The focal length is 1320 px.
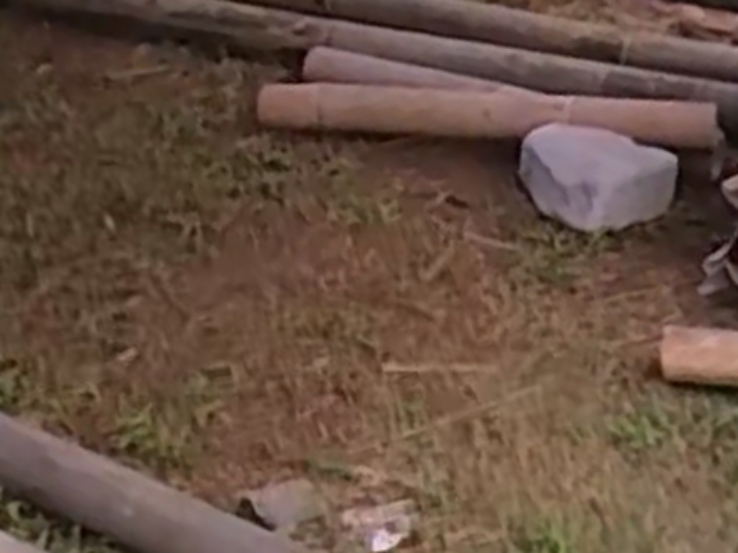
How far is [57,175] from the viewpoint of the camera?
1.94 metres

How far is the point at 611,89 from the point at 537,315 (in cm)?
53.3

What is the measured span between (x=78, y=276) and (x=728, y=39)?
4.014ft

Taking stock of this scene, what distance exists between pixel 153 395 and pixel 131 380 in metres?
0.08

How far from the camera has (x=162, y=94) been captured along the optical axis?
2237mm

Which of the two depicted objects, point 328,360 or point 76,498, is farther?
point 328,360

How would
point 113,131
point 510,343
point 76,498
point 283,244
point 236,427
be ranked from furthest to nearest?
point 113,131
point 283,244
point 510,343
point 236,427
point 76,498

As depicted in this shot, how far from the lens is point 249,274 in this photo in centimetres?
168.9

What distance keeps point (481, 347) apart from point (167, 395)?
371mm

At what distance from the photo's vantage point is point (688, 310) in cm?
161.1

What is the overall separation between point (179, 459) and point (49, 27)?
1355 millimetres

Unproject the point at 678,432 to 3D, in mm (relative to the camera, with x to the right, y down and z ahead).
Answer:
(324, 164, 1379)

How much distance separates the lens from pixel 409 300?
1653mm

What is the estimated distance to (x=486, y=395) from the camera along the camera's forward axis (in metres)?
1.43

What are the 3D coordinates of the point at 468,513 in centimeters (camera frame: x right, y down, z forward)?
(9.4, 22.3, 126.4)

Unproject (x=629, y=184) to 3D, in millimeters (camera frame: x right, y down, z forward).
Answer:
(343, -121, 1719)

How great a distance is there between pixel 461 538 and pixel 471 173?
0.80 metres

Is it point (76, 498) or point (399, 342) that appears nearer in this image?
point (76, 498)

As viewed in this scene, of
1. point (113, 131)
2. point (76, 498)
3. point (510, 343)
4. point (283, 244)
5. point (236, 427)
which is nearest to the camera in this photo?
point (76, 498)

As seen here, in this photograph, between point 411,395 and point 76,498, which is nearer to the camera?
point 76,498

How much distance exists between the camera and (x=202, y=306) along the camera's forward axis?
1609mm

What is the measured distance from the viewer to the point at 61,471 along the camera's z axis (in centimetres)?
124.7

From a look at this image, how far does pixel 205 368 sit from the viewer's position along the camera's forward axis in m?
1.47
